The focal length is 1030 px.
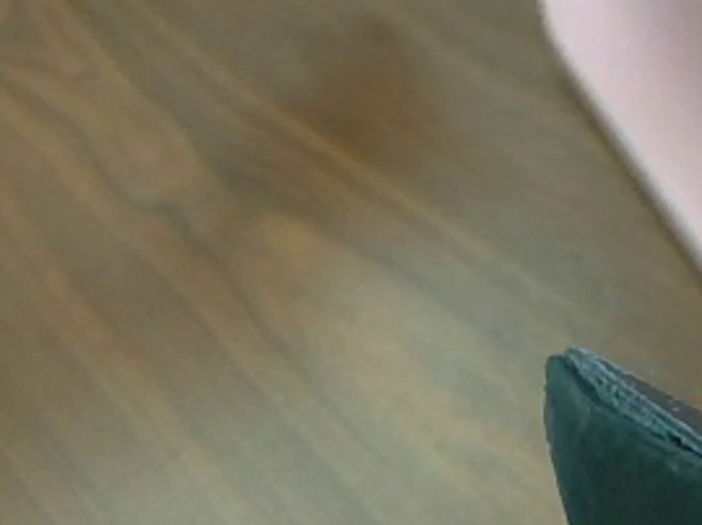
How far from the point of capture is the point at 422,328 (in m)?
0.419

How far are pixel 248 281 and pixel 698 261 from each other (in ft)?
0.603

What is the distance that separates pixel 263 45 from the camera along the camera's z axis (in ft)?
1.706

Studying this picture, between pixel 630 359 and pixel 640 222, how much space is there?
2.36 inches

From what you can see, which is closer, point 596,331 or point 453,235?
point 596,331

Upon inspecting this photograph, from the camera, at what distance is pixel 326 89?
0.495 metres

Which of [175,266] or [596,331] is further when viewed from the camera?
[175,266]

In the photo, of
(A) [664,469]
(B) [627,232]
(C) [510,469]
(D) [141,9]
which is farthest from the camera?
(D) [141,9]

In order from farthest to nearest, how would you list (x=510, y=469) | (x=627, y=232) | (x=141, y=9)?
(x=141, y=9), (x=627, y=232), (x=510, y=469)

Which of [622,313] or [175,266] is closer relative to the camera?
[622,313]

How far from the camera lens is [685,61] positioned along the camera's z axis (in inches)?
16.40

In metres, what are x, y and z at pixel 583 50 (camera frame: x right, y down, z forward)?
(0.096, -0.088, 0.433)

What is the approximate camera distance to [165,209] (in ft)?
1.586

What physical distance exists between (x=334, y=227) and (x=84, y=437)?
142mm

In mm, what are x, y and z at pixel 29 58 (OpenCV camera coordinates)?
(-182, -115, 562)

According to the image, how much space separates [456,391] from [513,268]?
0.187 ft

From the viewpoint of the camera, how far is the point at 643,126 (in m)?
0.408

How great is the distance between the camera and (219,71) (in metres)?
0.519

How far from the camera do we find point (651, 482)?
113 mm

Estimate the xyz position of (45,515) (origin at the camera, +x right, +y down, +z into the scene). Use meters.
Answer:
(-0.128, 0.106, 0.419)

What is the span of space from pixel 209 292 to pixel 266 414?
67 millimetres

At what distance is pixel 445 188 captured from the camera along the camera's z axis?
450 millimetres

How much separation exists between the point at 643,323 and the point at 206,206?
0.201 m
